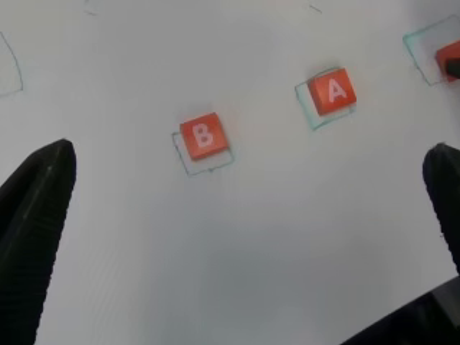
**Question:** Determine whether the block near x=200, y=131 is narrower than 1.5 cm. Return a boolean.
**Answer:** False

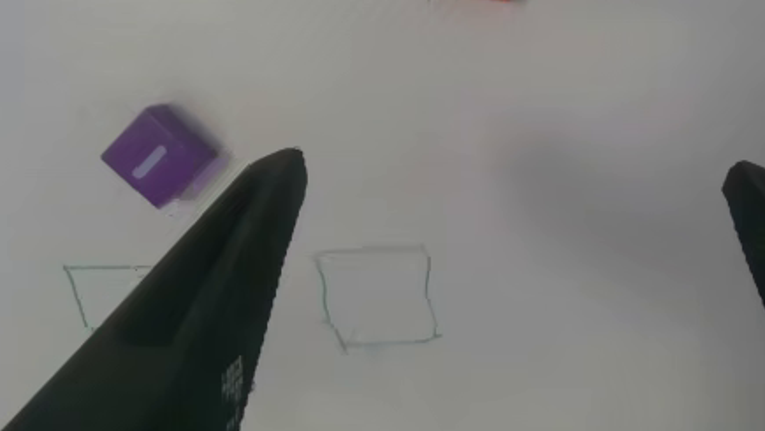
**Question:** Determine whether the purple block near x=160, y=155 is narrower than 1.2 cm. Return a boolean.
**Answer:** False

